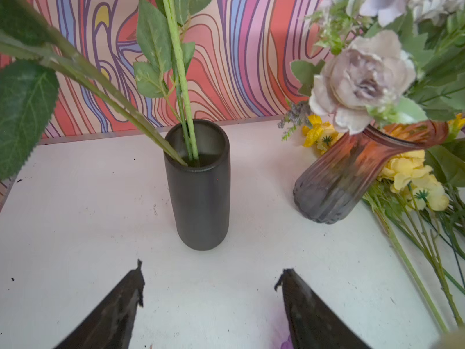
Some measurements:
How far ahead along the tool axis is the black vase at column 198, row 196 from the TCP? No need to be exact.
In the gripper's forward direction, the gap from the tips to the black vase at column 198, row 196 measures 0.12 m.
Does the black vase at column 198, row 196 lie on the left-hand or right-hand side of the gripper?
The side of the gripper that the black vase at column 198, row 196 is on is the left.
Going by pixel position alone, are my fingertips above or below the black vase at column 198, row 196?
The fingertips appear below the black vase at column 198, row 196 in the 2D image.
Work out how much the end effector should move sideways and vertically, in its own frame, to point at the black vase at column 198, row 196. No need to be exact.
The alignment correction needed for the black vase at column 198, row 196 in the end effector's frame is 0.01 m to the left and 0.03 m down.
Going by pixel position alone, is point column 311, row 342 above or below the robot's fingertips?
In the picture, point column 311, row 342 is below the robot's fingertips.
